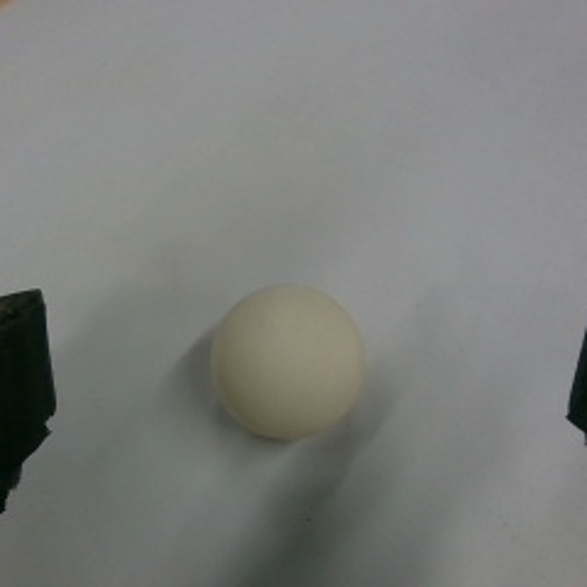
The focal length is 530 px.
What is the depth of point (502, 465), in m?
0.148
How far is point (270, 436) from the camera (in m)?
0.137
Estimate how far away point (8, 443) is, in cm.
7.7
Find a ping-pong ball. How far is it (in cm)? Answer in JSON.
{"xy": [289, 360], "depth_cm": 12.5}
